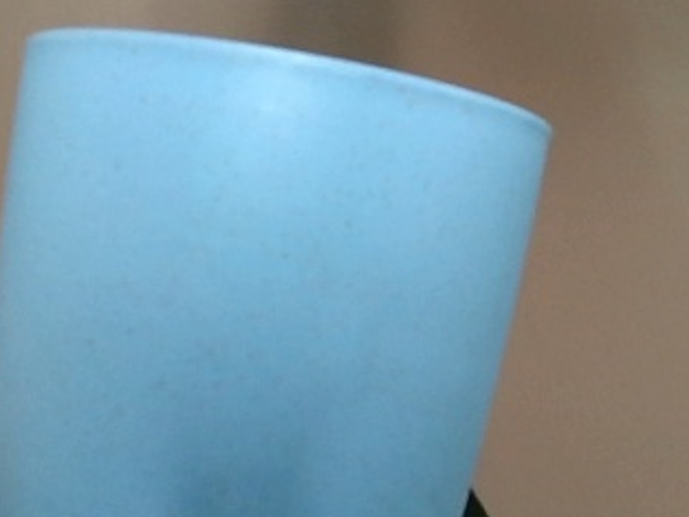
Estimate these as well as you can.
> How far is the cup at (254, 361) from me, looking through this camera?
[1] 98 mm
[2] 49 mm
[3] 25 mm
1
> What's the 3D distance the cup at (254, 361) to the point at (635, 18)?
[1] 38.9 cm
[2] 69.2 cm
2
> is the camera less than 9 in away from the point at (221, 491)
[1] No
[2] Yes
2
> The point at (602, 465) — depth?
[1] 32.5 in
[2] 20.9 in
2
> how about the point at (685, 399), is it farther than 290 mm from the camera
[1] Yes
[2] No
1
